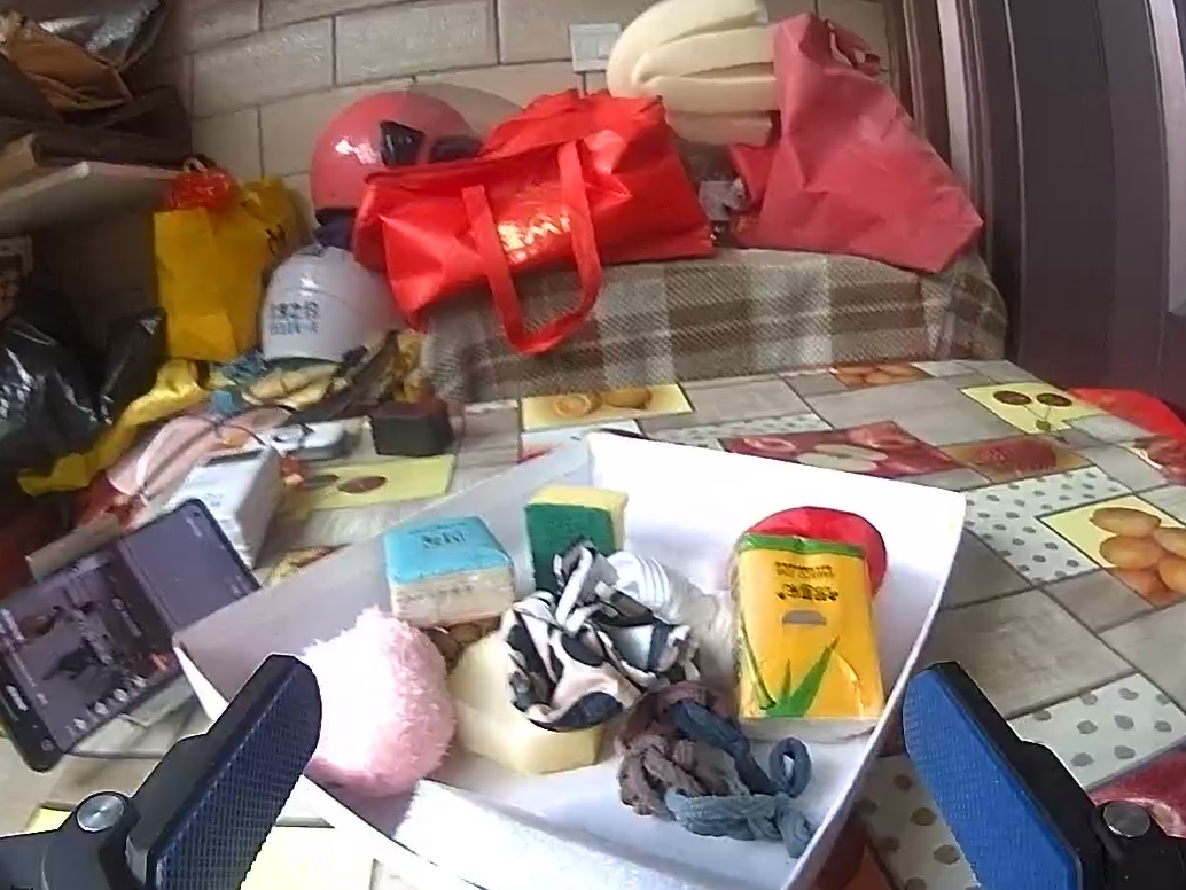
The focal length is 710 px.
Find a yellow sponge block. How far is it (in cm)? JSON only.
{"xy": [560, 514], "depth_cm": 31.6}
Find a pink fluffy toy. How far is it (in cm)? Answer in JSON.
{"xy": [388, 710], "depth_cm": 21.3}
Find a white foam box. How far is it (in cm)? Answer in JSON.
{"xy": [693, 498], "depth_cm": 43.1}
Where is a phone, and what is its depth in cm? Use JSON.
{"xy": [76, 648], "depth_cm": 24.2}
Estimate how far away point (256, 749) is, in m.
0.083
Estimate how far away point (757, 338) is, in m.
0.827
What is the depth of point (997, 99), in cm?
76.2
